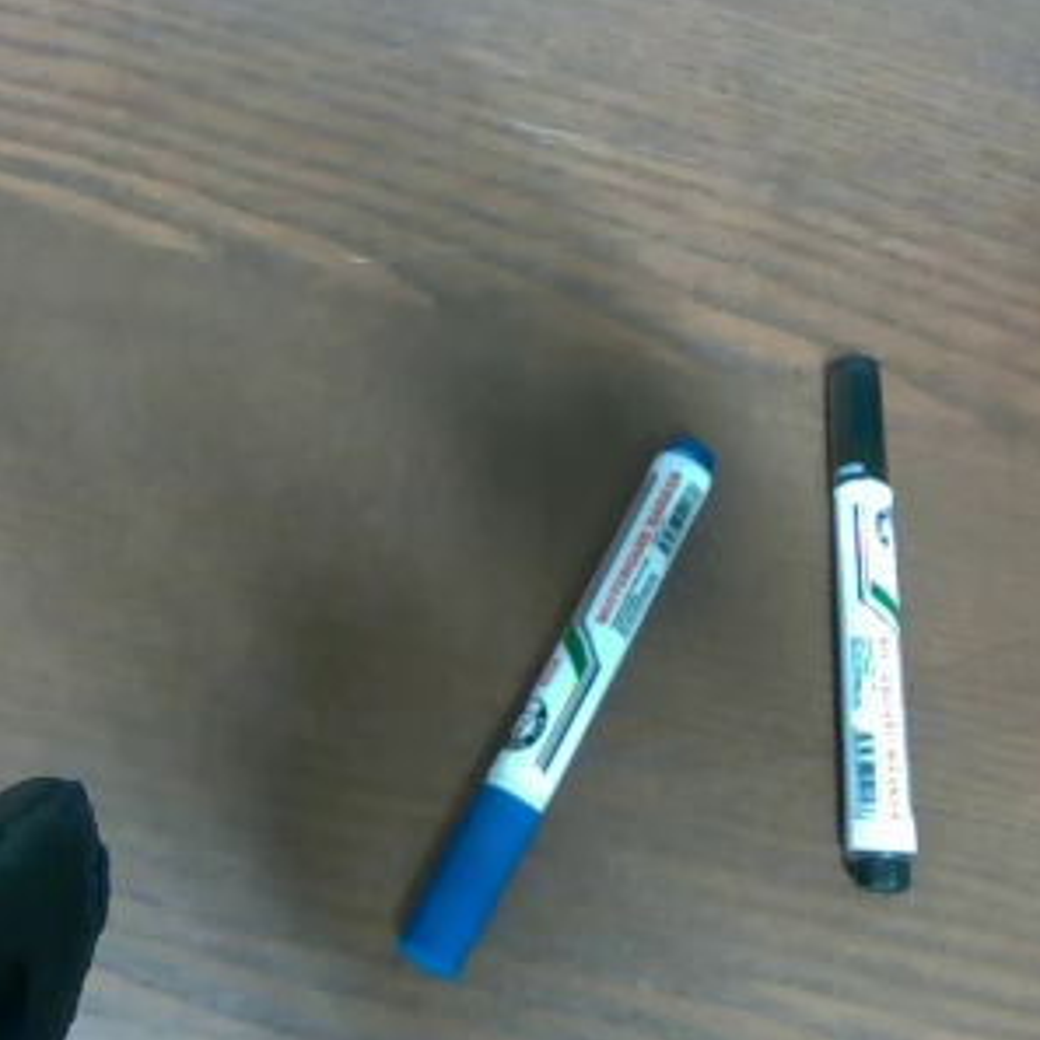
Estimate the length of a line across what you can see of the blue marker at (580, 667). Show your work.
True size ≈ 13.9 cm
Edges: (424, 969), (699, 441)
Apparent size = √((699 - 424)² + (969 - 441)²) = 595 px
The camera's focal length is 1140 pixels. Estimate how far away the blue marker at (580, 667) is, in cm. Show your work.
Depth = focal length × true size / apparent size = 1140 × 13.9 / 595 = 26.6 cm
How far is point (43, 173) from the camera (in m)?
0.309
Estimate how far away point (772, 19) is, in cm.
38.6
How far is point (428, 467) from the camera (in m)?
0.294
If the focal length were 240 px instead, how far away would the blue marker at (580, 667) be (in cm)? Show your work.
Depth = focal length × true size / apparent size = 240 × 13.9 / 595 = 5.6 cm
